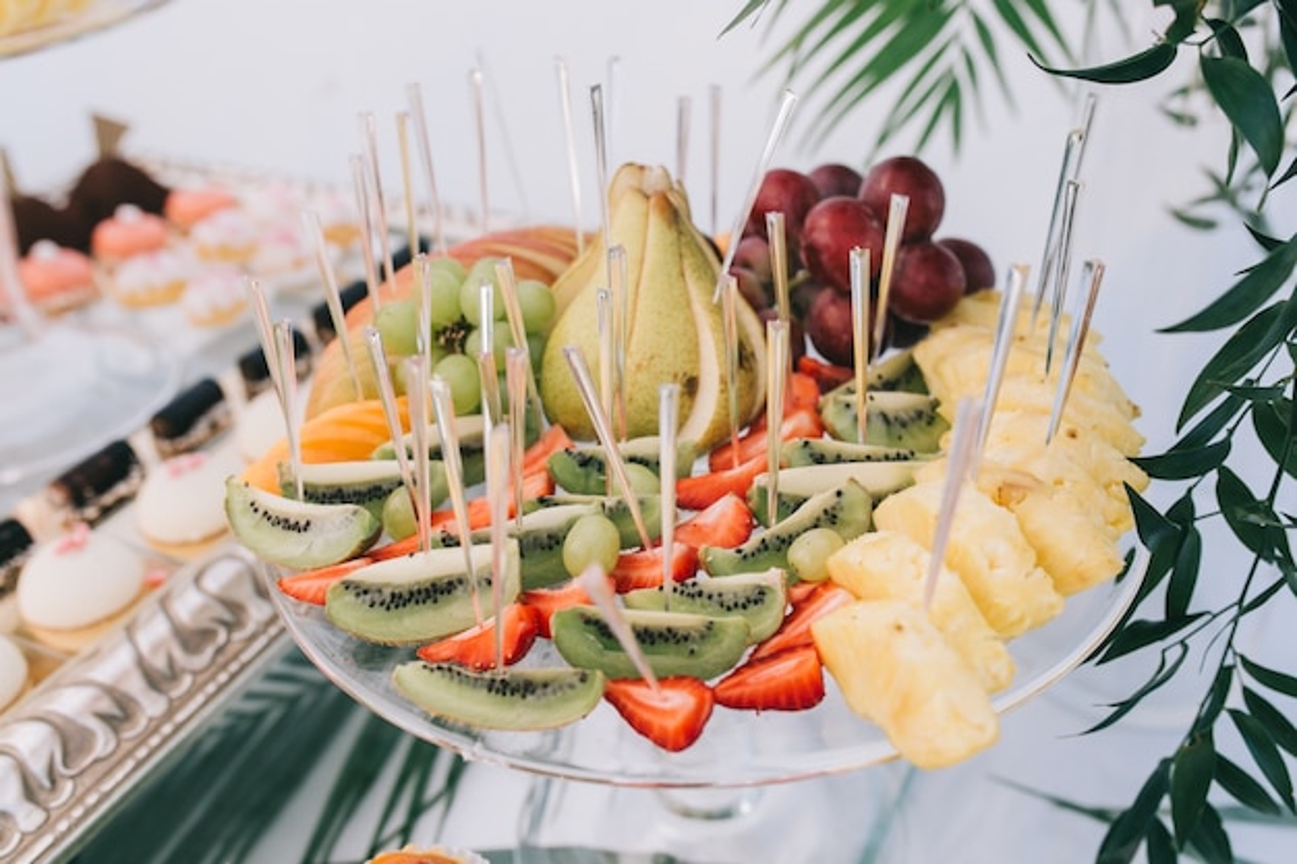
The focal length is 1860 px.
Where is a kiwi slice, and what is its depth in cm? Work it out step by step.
Pixel: (500, 695)
Edges: (396, 688), (599, 699)
Apparent size = √((599 - 396)² + (699 - 688)²) = 203 px
Actual size ≈ 6.0 cm
Depth = focal length · actual size / apparent size = 1860 · 6.0 / 203 = 55.0 cm
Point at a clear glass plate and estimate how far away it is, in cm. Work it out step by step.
Pixel: (724, 734)
Edges: (344, 690), (1115, 622)
Apparent size = √((1115 - 344)² + (690 - 622)²) = 774 px
Actual size ≈ 22.8 cm
Depth = focal length · actual size / apparent size = 1860 · 22.8 / 774 = 54.8 cm
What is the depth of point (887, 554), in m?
0.560
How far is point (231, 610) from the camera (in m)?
0.758
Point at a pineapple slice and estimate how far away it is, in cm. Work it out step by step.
Pixel: (1024, 361)
Edges: (914, 351), (1134, 402)
Apparent size = √((1134 - 914)² + (402 - 351)²) = 226 px
Actual size ≈ 8.0 cm
Depth = focal length · actual size / apparent size = 1860 · 8.0 / 226 = 65.8 cm
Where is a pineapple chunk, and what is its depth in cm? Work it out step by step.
Pixel: (1049, 527)
Edges: (941, 461), (1115, 574)
Apparent size = √((1115 - 941)² + (574 - 461)²) = 207 px
Actual size ≈ 6.4 cm
Depth = focal length · actual size / apparent size = 1860 · 6.4 / 207 = 57.5 cm
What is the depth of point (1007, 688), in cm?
55.0
